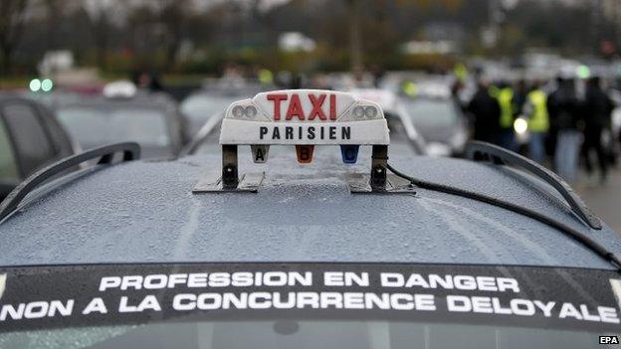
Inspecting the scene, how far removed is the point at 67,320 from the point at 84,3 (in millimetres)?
54852

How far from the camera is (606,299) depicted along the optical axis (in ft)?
7.53

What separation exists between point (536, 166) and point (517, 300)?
886 millimetres

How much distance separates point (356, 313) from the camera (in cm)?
216

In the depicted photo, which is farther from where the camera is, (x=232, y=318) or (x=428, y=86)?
(x=428, y=86)

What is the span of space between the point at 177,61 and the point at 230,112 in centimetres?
6162

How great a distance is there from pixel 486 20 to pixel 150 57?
90.2 feet

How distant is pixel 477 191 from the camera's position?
3.03 meters

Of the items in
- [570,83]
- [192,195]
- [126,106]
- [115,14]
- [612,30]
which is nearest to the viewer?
[192,195]

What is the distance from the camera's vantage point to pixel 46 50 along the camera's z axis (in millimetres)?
56562

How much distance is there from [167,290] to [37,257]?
0.35 meters

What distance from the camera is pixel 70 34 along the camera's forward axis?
64.6 metres

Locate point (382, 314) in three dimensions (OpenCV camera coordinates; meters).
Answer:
(0.14, 0.27, 2.17)

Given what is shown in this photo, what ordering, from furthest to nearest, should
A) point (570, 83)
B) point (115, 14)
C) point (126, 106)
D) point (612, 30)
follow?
point (115, 14) > point (612, 30) > point (570, 83) > point (126, 106)

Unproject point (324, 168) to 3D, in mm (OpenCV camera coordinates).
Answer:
(44, -18, 3416)

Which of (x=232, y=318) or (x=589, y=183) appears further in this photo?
(x=589, y=183)

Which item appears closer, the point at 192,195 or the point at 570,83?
the point at 192,195

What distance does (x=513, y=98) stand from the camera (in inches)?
742

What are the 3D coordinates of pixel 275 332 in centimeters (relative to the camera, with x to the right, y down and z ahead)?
(-7, 31, 217)

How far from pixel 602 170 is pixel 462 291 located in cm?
1523

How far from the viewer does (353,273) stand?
88.2 inches

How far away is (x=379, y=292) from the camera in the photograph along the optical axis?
2193 mm

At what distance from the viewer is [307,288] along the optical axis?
220 cm
